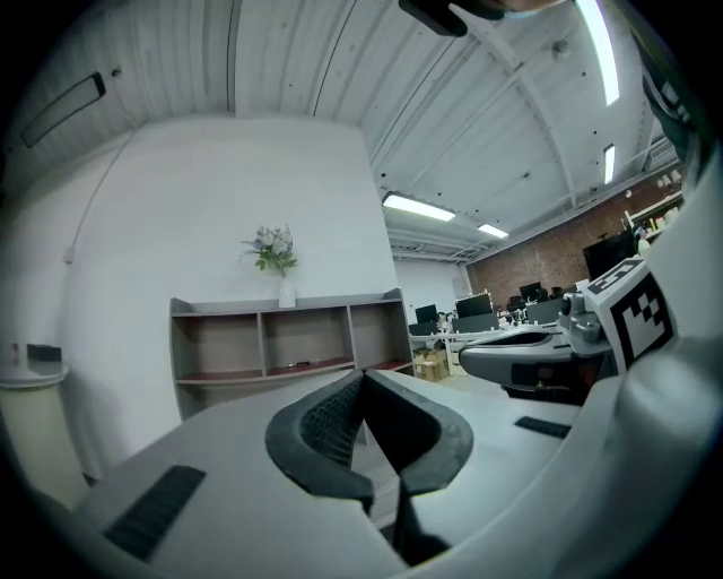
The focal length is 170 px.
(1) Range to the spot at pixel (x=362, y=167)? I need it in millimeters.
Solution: 1130 millimeters.
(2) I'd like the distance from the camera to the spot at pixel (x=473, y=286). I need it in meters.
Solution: 5.252 meters.
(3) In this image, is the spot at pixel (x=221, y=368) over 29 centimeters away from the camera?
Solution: Yes.
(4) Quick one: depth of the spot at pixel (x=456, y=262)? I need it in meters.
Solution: 5.152 meters.
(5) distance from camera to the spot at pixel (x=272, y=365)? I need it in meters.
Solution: 0.606 meters.
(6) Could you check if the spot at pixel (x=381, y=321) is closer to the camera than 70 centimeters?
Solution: No.
